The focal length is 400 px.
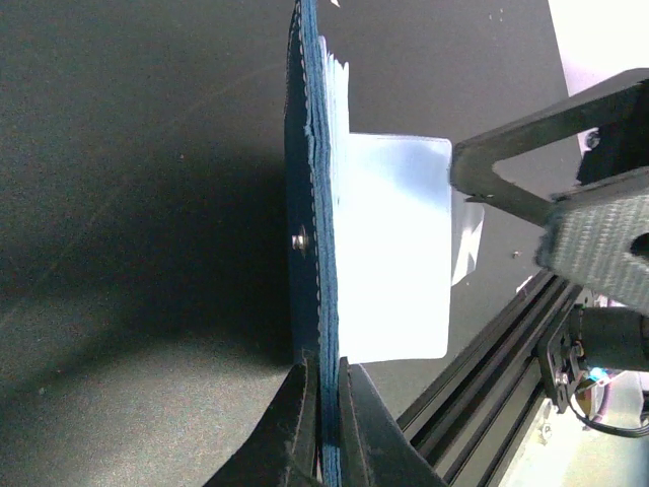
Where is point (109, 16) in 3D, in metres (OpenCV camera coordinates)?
(-0.072, -0.077, 0.131)

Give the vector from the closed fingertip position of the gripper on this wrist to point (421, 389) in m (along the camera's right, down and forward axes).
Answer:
(0.055, 0.049, 0.134)

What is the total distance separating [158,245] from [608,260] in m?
0.127

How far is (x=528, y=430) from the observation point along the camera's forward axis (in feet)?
1.052

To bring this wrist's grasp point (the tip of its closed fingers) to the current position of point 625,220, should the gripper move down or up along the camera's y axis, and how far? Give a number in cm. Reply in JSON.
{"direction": "up", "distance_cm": 3.8}

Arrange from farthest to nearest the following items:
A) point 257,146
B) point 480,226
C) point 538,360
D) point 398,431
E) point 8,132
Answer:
point 538,360 > point 480,226 > point 257,146 > point 8,132 > point 398,431

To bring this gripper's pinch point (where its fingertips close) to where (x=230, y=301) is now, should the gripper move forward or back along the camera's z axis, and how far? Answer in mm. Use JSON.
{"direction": "forward", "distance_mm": 54}

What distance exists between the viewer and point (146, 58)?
5.46 inches

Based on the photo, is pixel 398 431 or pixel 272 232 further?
pixel 272 232

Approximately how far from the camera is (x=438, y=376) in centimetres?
24.5

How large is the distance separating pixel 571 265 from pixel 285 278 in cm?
11.0

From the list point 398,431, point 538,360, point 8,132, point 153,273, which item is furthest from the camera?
point 538,360

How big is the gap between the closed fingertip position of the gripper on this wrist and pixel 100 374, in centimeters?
7.1

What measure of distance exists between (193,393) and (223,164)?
85mm

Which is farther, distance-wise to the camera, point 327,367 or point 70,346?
point 70,346

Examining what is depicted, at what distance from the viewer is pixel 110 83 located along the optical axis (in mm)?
129

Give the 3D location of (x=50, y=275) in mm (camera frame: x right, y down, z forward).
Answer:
(-78, 8, 111)

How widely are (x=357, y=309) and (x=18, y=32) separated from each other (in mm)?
143

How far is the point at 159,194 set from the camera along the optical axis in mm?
136

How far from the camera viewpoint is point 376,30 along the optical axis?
0.796 feet

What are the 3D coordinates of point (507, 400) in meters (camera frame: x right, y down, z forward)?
(0.139, 0.117, 0.302)

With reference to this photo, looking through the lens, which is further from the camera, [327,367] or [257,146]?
[257,146]

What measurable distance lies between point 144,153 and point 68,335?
62 mm

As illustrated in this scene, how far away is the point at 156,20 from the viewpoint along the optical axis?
14.3cm

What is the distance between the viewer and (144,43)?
0.139 meters

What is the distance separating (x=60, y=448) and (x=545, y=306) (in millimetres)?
402

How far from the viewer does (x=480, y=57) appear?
0.353 meters
